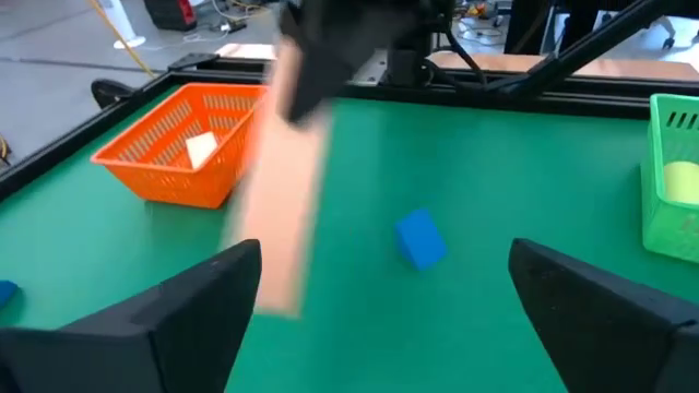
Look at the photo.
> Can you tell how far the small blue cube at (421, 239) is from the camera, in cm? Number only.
26.2
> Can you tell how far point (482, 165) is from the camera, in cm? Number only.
34.4
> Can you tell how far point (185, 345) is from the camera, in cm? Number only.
6.8
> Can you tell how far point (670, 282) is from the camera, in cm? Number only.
23.7
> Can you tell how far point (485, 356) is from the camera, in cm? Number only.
21.2
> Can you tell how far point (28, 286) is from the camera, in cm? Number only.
27.9
